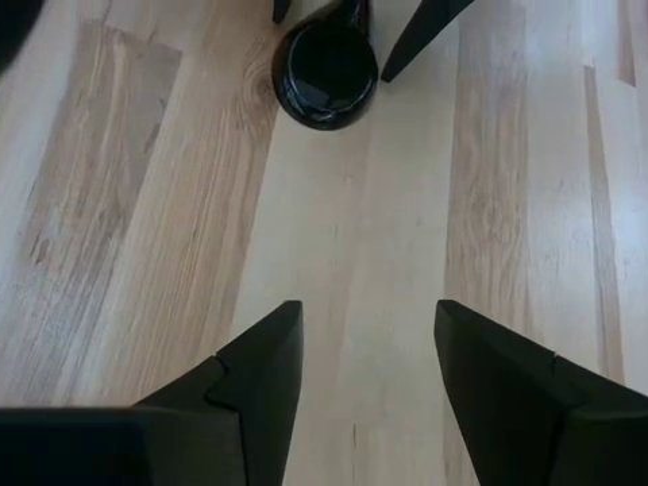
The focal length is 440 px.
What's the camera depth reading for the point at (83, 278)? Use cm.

15.2

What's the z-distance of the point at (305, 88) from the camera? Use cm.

19.1

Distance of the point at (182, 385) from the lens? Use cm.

6.4

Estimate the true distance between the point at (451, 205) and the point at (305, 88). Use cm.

8.6

